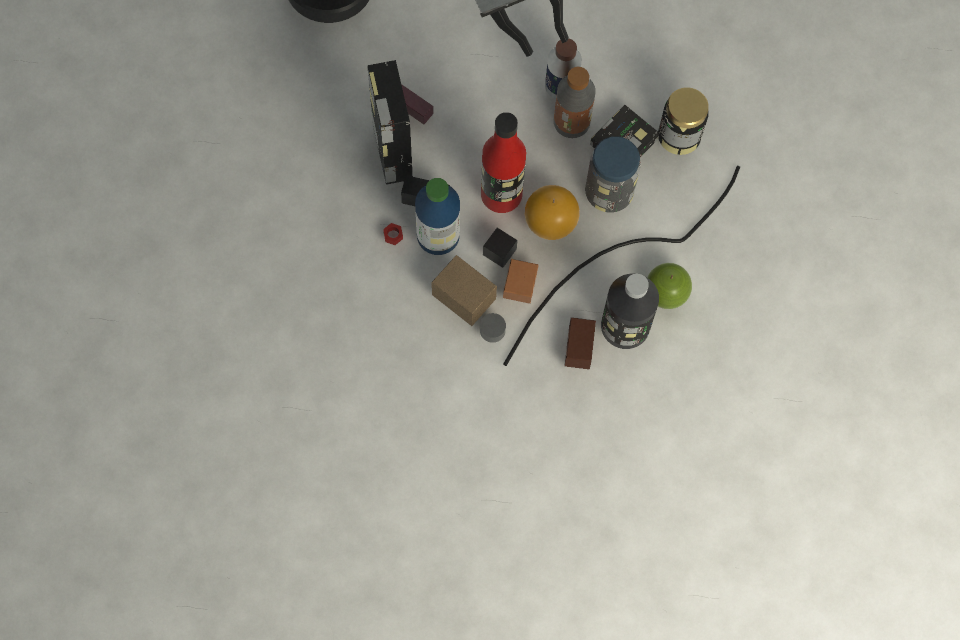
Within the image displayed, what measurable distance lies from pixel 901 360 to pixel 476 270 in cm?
60.6

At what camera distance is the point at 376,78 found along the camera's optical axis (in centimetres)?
234.0

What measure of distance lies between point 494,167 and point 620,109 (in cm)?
26.6

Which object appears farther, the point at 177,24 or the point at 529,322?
the point at 177,24

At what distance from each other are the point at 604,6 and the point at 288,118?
50.3 centimetres

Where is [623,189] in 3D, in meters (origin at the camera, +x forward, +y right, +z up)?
(2.409, 0.199, 0.181)

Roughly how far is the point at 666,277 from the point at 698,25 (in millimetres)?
436

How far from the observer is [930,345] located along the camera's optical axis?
2.43 metres

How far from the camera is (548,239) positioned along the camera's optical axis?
2444 mm

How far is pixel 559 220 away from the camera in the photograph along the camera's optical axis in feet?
7.91

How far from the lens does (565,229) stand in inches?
95.37

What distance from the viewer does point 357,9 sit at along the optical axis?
2574 mm

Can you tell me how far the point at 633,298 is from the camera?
7.506 ft

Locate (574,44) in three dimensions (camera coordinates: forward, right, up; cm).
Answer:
(244.6, 13.3, 38.8)

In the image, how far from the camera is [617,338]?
238.5 cm

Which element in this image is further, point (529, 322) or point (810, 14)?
point (810, 14)

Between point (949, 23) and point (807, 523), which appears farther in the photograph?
point (949, 23)

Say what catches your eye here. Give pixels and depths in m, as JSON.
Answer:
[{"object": "jar", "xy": [612, 174], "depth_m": 2.377}, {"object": "nut", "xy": [393, 228], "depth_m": 2.465}]
